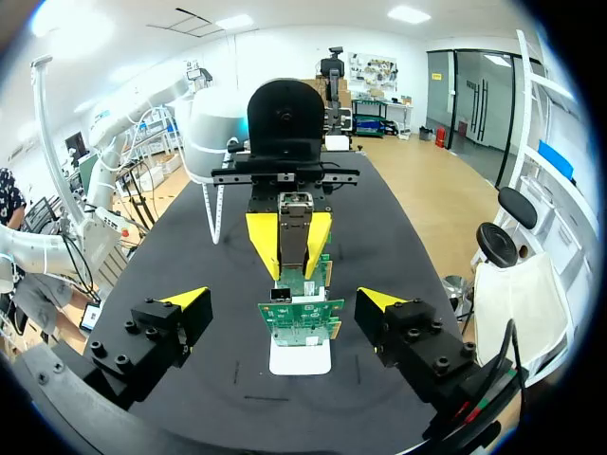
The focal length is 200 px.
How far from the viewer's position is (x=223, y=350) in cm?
23.0

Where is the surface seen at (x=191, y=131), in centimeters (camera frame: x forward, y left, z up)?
(27.7, 16.6, 15.0)

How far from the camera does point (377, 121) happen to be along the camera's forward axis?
318.7cm

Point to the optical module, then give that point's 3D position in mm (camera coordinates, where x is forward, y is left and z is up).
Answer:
[296, 227], at (91, -2, -3)

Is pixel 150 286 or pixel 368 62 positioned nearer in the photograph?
pixel 150 286

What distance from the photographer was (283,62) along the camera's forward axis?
2.788 m

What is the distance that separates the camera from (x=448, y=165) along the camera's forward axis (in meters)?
2.395

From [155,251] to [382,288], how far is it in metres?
0.494

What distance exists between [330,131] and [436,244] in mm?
1825

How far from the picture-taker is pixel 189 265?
0.365 m

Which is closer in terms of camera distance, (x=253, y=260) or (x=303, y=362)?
(x=303, y=362)

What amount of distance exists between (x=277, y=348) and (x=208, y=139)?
322 mm

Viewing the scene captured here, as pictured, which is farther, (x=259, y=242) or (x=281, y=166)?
(x=281, y=166)

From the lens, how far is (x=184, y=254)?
38.9 centimetres

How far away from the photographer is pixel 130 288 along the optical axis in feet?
1.026

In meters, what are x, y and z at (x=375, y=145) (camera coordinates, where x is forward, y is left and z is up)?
(3.020, -1.411, 1.296)

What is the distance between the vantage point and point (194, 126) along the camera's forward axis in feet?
0.883

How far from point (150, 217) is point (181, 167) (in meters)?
2.014
